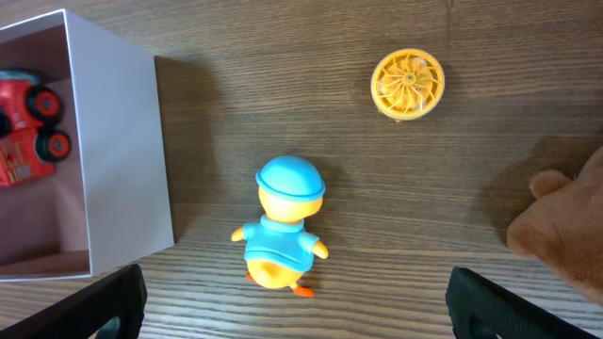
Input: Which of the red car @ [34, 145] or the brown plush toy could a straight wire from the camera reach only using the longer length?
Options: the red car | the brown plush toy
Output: the red car
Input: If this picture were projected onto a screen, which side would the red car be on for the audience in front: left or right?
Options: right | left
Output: left
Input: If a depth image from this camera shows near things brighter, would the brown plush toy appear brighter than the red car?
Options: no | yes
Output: yes
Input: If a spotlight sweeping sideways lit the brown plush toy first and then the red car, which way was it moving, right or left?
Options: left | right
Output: left
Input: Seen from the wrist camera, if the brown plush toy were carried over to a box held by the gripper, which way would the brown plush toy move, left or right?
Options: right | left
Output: left
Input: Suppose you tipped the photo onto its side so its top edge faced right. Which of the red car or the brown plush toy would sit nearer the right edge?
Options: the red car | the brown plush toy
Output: the red car
